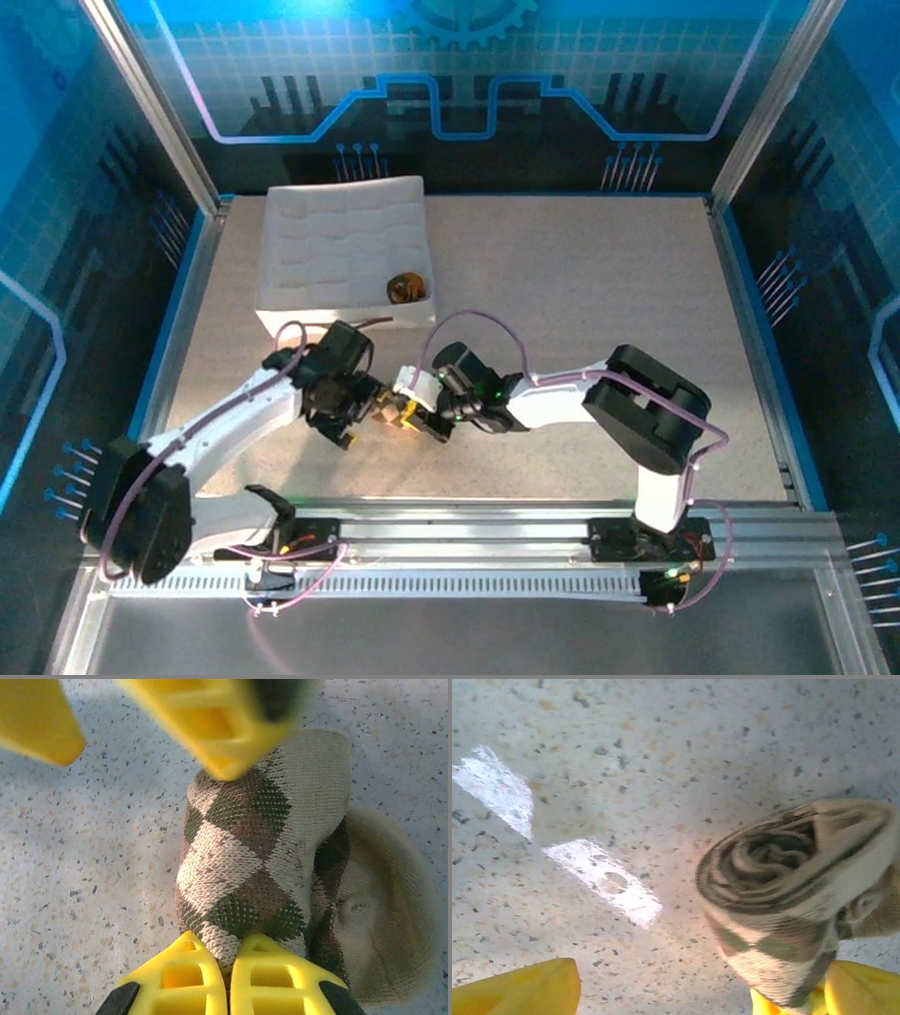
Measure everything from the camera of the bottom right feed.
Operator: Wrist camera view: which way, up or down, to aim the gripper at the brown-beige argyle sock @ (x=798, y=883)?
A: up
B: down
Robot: A
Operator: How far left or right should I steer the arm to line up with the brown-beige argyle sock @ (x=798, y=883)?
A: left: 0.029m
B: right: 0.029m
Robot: B
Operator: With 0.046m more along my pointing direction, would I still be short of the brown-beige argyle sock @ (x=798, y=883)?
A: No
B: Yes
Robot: A
